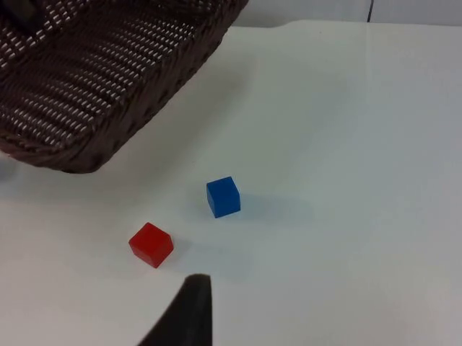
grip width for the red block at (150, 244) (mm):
39
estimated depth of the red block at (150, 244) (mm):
430
